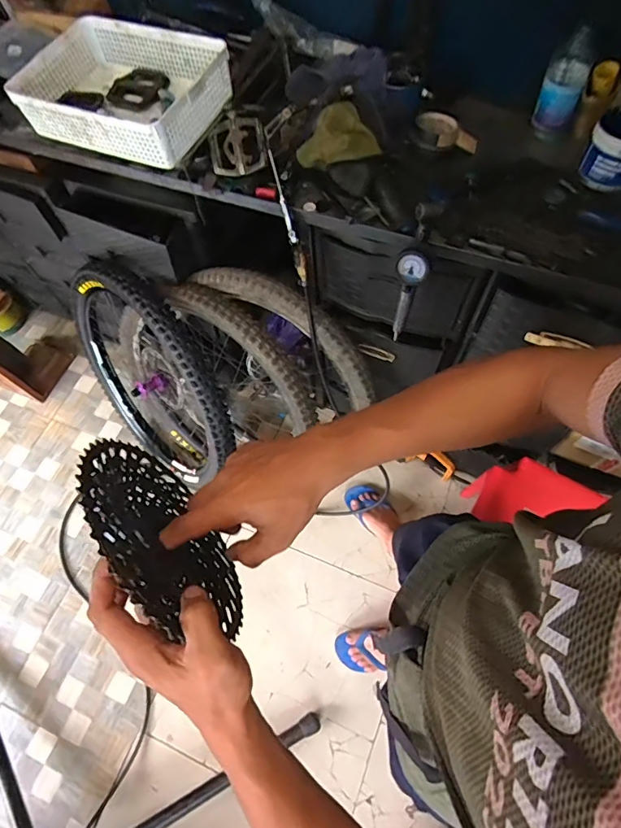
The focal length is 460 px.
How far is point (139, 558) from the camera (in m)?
0.37
